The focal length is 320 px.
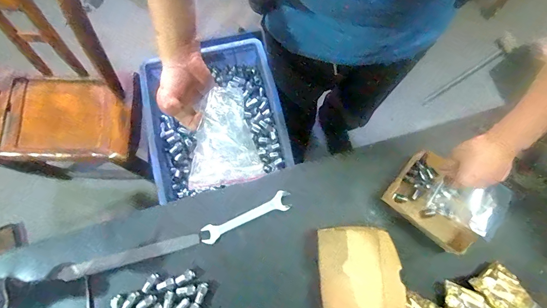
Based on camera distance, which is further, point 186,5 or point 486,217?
point 486,217

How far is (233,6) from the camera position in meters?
1.333

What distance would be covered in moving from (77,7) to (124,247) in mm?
554

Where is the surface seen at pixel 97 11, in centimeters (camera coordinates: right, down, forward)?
(-74.6, -60.4, 135.9)

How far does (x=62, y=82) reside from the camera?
3.063 feet

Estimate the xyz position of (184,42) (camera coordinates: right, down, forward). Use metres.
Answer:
(-0.121, -0.152, 0.434)

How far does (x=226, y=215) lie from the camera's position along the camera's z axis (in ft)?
2.040

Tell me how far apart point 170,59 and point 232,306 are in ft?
1.408

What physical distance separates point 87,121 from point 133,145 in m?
0.139

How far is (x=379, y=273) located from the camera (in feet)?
1.880

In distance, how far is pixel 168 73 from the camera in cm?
43.1

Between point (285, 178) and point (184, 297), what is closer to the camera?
point (184, 297)

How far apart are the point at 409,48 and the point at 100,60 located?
0.732 metres

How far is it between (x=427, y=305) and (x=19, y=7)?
3.555 feet

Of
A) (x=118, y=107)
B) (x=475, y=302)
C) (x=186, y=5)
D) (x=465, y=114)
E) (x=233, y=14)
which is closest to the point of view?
(x=186, y=5)

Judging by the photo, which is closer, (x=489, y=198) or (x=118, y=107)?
(x=489, y=198)

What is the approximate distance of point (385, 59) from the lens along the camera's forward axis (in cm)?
58.3

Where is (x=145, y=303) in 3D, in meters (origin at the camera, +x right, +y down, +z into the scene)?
(-0.225, 0.264, 0.563)

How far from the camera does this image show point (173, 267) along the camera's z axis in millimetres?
581

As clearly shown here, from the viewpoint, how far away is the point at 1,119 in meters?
0.891

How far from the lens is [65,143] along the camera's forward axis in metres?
0.899

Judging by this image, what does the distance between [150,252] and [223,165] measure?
29.5cm

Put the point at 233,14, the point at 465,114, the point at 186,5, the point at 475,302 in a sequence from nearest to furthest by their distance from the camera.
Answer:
the point at 186,5
the point at 475,302
the point at 465,114
the point at 233,14
